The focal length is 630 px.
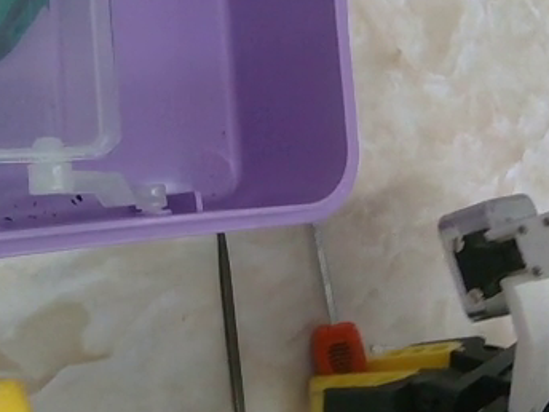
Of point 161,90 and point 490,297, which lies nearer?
point 490,297

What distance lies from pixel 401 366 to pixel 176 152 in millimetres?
135

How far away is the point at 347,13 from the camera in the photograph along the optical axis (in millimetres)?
219

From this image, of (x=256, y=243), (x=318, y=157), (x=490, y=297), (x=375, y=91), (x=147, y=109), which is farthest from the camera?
(x=375, y=91)

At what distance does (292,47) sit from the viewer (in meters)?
0.24

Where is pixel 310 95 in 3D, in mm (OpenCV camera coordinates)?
(14, -41, 231)

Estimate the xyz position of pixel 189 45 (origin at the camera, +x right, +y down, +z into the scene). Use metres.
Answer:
(-0.035, -0.067, 0.265)

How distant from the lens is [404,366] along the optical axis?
27.7 cm

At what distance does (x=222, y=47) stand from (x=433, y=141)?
135mm

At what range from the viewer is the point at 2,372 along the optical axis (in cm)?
22.1

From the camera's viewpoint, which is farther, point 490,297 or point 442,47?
point 442,47

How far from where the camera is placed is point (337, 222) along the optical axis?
0.30 meters

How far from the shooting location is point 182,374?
0.840 feet

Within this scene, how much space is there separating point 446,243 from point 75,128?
13.1cm

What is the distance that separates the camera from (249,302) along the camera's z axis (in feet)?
0.90

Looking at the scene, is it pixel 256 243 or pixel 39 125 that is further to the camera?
pixel 256 243

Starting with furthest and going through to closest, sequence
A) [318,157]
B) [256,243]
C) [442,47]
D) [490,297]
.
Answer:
[442,47], [256,243], [318,157], [490,297]

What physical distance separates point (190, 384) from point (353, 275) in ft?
0.31

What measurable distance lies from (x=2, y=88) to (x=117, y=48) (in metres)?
0.04

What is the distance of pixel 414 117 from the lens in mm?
336

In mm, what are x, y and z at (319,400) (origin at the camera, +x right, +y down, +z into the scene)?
(18, 77, 250)

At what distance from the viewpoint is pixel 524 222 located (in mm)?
191

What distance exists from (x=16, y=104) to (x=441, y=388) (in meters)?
0.18
